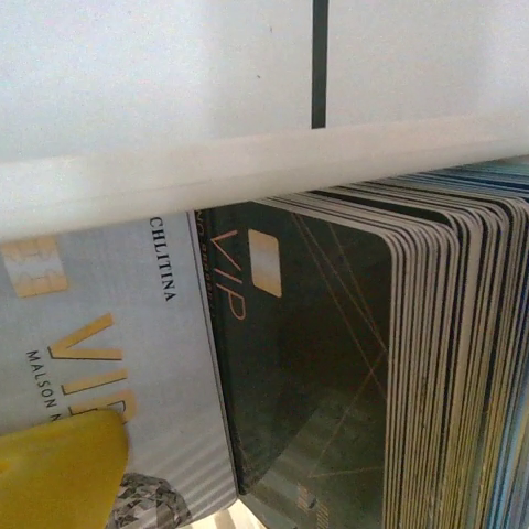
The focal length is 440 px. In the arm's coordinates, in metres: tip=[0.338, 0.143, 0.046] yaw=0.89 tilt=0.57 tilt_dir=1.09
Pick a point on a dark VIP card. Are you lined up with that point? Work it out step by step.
Dark VIP card: at (304, 364)
Going straight down, the gripper lands at: (335, 429)
Error right in the picture ≈ -0.010 m
Error up in the picture ≈ 0.024 m
Picture right, in the arm's axes = (cos(yaw), sin(yaw)) = (cos(0.89), sin(0.89)) = (0.629, 0.777)
Picture up, in the arm's axes = (-sin(yaw), cos(yaw)) = (-0.777, 0.629)
Move = error right × picture right + error up × picture up = -0.010 × (0.629, 0.777) + 0.024 × (-0.777, 0.629) = (-0.025, 0.007) m
Goal = tip + move = (0.338, 0.143) + (-0.025, 0.007) = (0.313, 0.150) m
Length of the move = √((-0.025)² + 0.007²) = 0.026 m
Lined up (within 0.02 m)? 0.026 ≥ 0.02, so no
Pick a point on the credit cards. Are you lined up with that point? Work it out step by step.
Credit cards: at (459, 353)
Going straight down, the gripper lands at: (335, 429)
Error right in the picture ≈ 0.007 m
Error up in the picture ≈ 0.030 m
Picture right, in the arm's axes = (cos(yaw), sin(yaw)) = (cos(0.89), sin(0.89)) = (0.629, 0.777)
Picture up, in the arm's axes = (-sin(yaw), cos(yaw)) = (-0.777, 0.629)
Move = error right × picture right + error up × picture up = 0.007 × (0.629, 0.777) + 0.030 × (-0.777, 0.629) = (-0.019, 0.024) m
Goal = tip + move = (0.338, 0.143) + (-0.019, 0.024) = (0.319, 0.167) m
Length of the move = √((-0.019)² + 0.024²) = 0.031 m
Lined up (within 0.02 m)? 0.031 ≥ 0.02, so no
